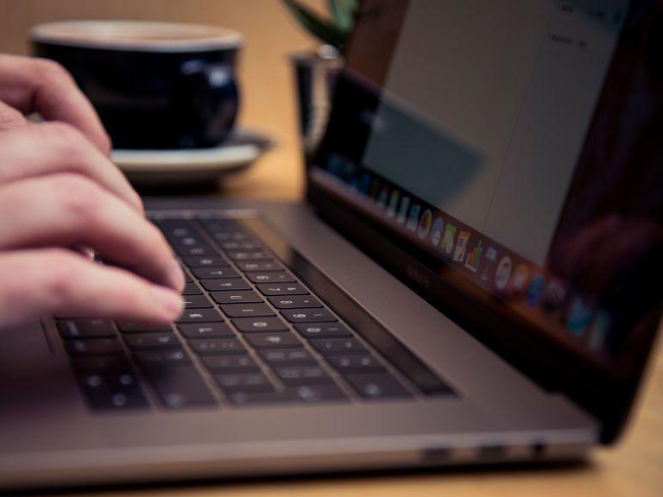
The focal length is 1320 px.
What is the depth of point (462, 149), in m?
0.49
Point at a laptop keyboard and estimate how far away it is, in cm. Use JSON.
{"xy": [231, 338], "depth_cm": 42.2}
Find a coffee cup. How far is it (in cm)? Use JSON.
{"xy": [150, 78], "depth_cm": 65.0}
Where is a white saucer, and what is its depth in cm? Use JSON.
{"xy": [192, 160], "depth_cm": 63.8}
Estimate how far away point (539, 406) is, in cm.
38.4
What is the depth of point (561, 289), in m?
0.41
